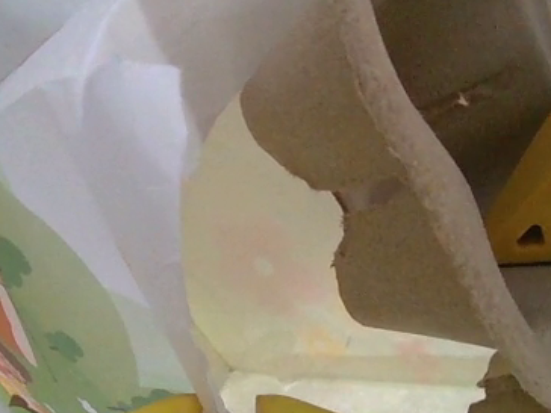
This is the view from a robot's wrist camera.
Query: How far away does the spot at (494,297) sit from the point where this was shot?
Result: approximately 0.09 metres
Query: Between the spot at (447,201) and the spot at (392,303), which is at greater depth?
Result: the spot at (392,303)
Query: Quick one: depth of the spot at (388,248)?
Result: approximately 0.12 metres
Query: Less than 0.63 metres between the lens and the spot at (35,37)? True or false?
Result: true
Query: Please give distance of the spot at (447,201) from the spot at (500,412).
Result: approximately 0.08 metres
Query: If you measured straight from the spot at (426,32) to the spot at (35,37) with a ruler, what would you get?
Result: approximately 0.27 metres
